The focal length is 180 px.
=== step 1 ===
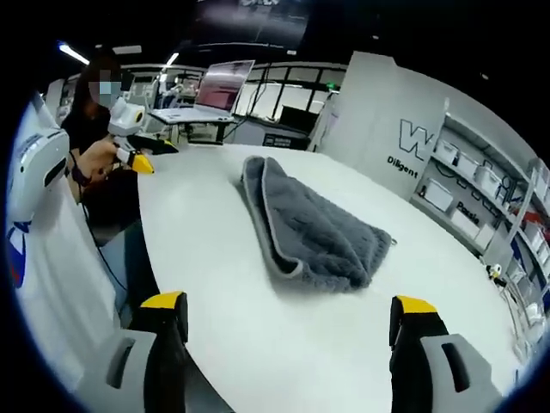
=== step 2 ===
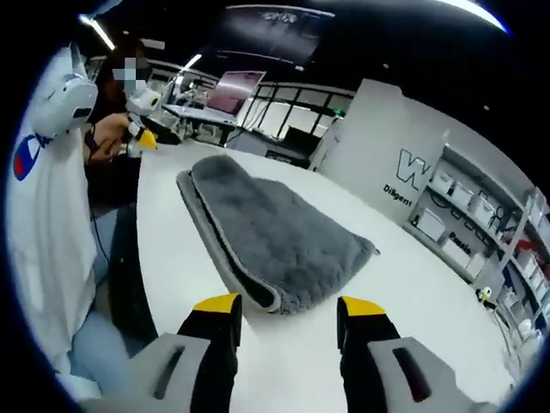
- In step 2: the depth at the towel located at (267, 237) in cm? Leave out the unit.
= 27.6
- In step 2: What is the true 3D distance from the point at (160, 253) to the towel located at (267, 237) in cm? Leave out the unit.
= 15.8
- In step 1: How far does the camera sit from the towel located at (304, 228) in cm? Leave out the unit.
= 29.8
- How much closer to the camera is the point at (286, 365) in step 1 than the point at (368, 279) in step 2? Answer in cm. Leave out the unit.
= 16.7
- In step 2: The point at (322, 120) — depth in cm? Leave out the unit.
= 380.4
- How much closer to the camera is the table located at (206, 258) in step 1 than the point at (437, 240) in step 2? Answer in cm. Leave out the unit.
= 153.5
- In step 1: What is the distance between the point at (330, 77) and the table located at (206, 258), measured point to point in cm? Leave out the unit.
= 437.7
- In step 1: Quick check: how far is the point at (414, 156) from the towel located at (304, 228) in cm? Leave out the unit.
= 270.4
